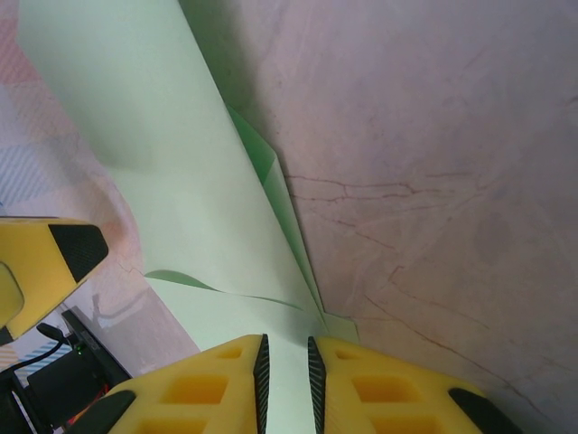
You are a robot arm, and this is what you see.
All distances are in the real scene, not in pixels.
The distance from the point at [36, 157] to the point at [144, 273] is 13.8 centimetres.
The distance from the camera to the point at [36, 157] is 23.6 centimetres.
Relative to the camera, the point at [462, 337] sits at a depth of 6.1 centimetres.
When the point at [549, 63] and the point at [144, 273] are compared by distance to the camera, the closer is the point at [549, 63].
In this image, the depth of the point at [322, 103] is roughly 6.2 centimetres.
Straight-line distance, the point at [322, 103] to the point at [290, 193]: 2.2 centimetres.
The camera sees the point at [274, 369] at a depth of 11.6 centimetres.
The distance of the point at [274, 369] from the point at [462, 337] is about 7.1 centimetres.
